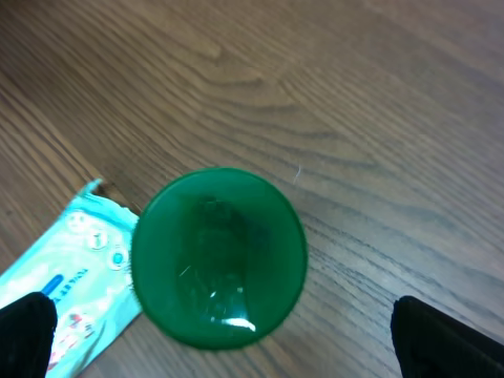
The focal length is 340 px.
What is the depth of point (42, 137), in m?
0.244
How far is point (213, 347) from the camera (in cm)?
11.2
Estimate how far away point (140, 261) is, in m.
0.124
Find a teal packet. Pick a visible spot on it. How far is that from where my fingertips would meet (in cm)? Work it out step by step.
Where the fingertips would meet: pixel (229, 312), depth ≈ 9.5 cm
Teal packet: pixel (72, 267), depth ≈ 18.3 cm
Forward = object depth - fingertip depth = 18.3 - 9.5 = 8.8 cm
Right of the fingertips ≈ -8.5 cm
Down from the fingertips ≈ 0.8 cm
Total distance = sqrt(forward^2 + right^2 + down^2) = sqrt(8.8^2 + (-8.5)^2 + 0.8^2) = 12.3 cm
